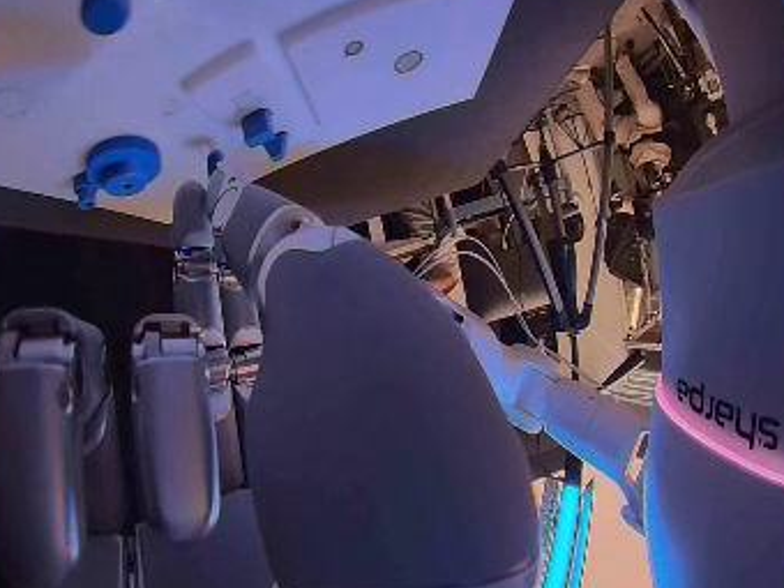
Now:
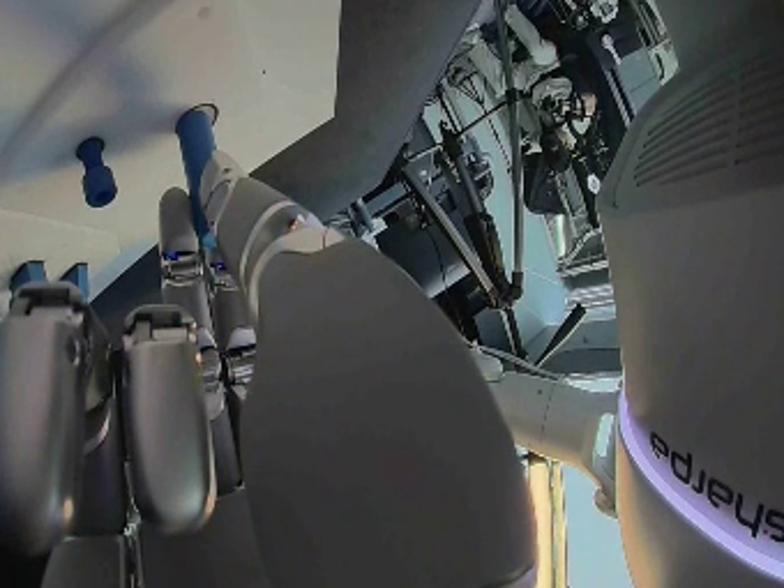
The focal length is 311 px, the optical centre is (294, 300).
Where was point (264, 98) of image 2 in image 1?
[441, 64]
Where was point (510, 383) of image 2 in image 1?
[565, 389]
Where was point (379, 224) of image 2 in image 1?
[460, 233]
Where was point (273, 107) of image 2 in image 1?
[443, 73]
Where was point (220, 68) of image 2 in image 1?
[432, 33]
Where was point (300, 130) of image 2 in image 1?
[449, 99]
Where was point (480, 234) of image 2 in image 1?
[560, 258]
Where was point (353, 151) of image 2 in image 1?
[473, 136]
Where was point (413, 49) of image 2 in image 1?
[537, 66]
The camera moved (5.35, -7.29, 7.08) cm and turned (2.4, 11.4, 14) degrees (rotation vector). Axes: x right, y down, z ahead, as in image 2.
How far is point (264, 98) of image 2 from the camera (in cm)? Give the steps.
Same point in image 1: (441, 64)
Lens distortion: too large to triangulate
Depth by eye ≈ 15.8 cm
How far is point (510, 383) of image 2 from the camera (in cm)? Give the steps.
Same point in image 1: (565, 389)
Lens distortion: too large to triangulate
Depth by eye ≈ 39.5 cm
